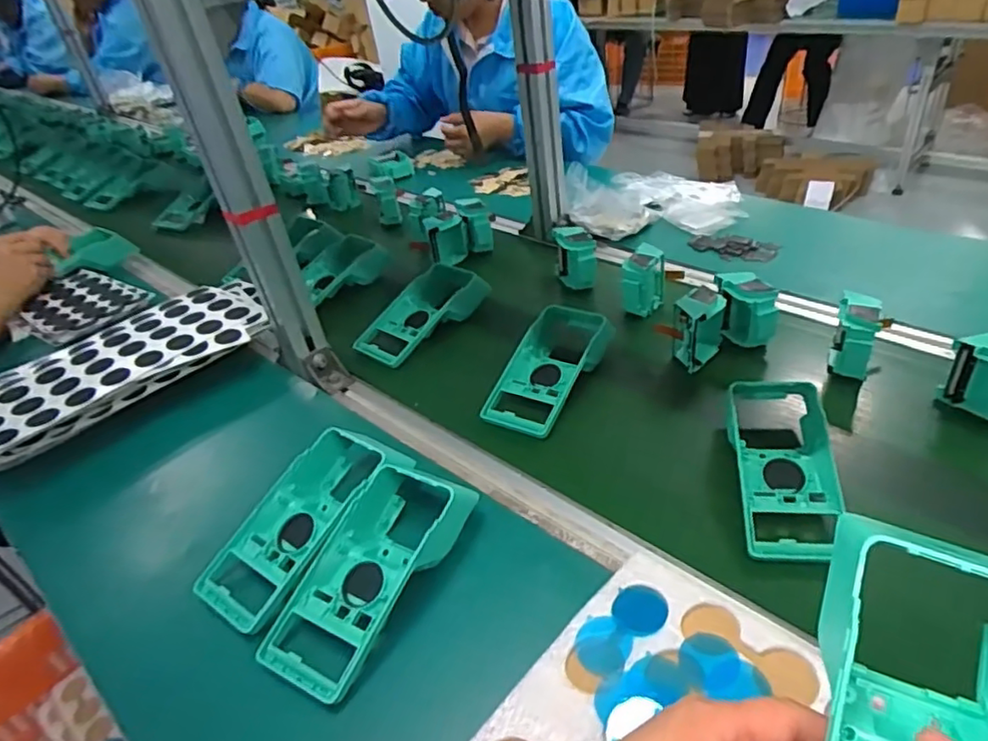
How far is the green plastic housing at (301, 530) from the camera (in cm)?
53.5
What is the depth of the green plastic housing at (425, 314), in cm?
81.4
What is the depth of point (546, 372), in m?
0.68
